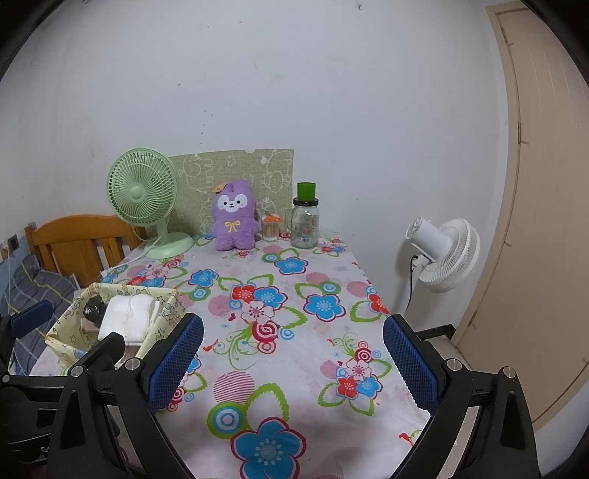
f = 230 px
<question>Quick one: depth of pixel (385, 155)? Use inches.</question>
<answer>28</answer>
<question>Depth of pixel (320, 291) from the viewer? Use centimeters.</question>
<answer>47</answer>
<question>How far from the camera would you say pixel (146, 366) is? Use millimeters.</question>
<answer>64</answer>
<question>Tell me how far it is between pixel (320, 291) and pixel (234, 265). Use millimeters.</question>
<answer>230</answer>
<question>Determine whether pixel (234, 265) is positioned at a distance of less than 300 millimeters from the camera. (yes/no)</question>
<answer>No</answer>
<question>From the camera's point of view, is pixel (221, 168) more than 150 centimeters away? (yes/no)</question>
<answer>No</answer>
